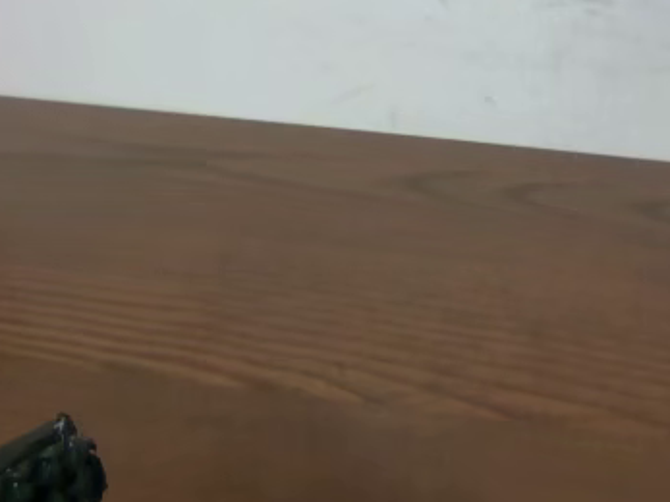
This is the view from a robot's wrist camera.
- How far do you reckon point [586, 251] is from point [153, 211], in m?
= 0.321
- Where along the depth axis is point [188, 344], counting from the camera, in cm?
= 36.0
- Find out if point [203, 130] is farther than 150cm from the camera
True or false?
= false
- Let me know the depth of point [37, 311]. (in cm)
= 38.4
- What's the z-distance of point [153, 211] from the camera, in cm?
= 48.3
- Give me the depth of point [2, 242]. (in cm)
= 44.5
